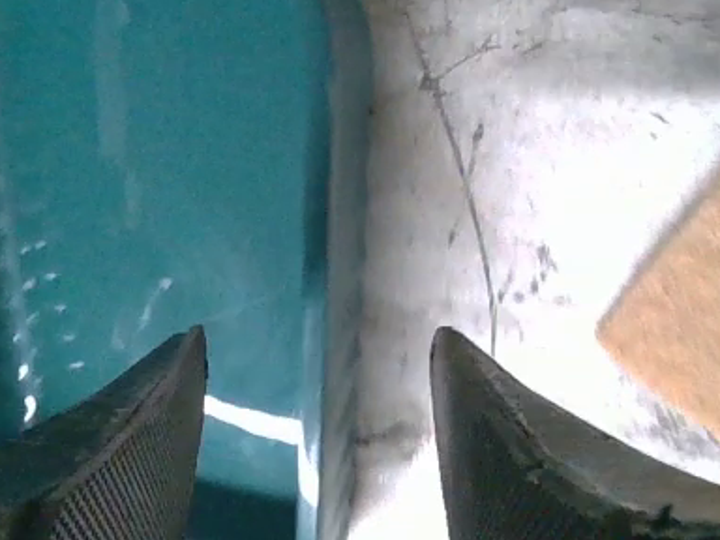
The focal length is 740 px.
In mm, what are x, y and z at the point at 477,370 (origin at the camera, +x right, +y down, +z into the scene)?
(18, 16, 117)

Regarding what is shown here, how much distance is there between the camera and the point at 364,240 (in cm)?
21.5

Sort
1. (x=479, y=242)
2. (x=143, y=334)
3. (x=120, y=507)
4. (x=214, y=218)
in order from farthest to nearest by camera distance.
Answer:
1. (x=143, y=334)
2. (x=214, y=218)
3. (x=479, y=242)
4. (x=120, y=507)

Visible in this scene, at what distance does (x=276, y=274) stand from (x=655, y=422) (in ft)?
0.387

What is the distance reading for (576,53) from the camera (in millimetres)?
183

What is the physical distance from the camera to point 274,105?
0.696 ft

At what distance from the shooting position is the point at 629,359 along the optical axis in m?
0.196

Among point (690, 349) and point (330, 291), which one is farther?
point (690, 349)

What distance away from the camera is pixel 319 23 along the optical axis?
135mm

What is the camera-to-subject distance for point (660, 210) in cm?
18.9

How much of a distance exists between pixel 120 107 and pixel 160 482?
15.6 centimetres

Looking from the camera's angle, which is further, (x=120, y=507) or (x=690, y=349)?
(x=690, y=349)

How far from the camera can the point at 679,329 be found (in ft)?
0.613

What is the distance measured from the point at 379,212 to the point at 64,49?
0.373ft

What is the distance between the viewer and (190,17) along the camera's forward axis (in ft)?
0.692

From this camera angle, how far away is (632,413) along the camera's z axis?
209 millimetres

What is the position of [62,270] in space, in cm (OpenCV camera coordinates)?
(-10.6, 0.0, 25.9)

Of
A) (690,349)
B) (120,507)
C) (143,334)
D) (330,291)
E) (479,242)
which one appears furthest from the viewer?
(143,334)

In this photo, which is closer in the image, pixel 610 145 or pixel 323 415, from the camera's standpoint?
pixel 323 415

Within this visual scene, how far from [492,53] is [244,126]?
7.5 cm

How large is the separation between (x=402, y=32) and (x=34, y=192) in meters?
0.141

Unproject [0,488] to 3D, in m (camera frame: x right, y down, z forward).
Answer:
(-0.036, 0.022, 0.071)

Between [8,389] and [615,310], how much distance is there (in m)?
0.220
